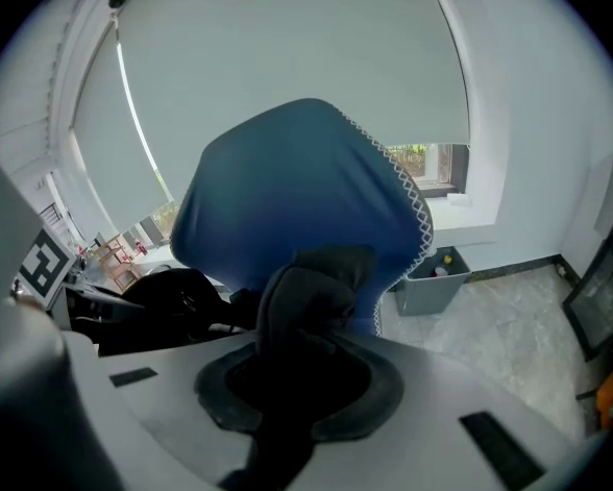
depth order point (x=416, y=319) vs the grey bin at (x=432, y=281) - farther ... Point (x=416, y=319)
